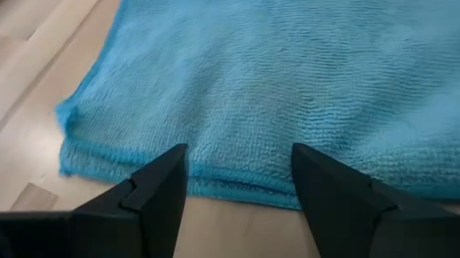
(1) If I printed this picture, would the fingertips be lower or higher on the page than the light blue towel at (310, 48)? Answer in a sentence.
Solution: In the picture, the fingertips appear lower than the light blue towel at (310, 48).
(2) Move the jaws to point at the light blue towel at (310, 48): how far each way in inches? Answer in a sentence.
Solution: Aligning the claw with the light blue towel at (310, 48) in the tool frame takes 1.4 inches right and 1.4 inches up.
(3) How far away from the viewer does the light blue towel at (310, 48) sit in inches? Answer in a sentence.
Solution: The light blue towel at (310, 48) has a depth from the camera of 5.2 inches.
